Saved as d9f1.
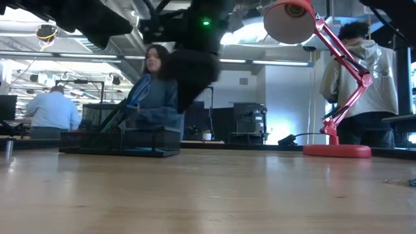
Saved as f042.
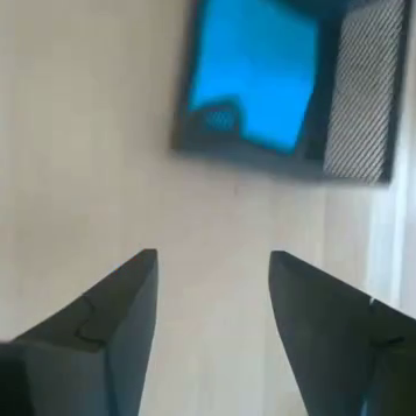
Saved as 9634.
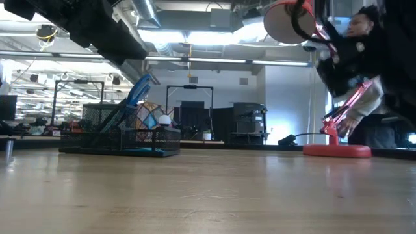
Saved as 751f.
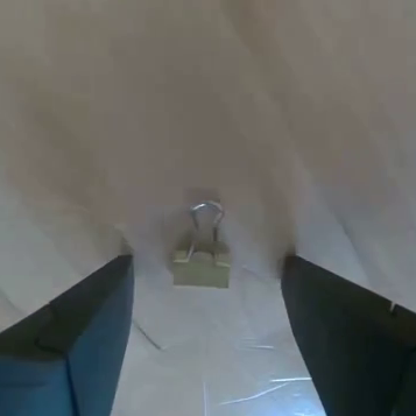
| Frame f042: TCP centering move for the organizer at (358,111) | 9 cm to the right, 3 cm up |
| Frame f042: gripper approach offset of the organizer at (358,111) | 12 cm |
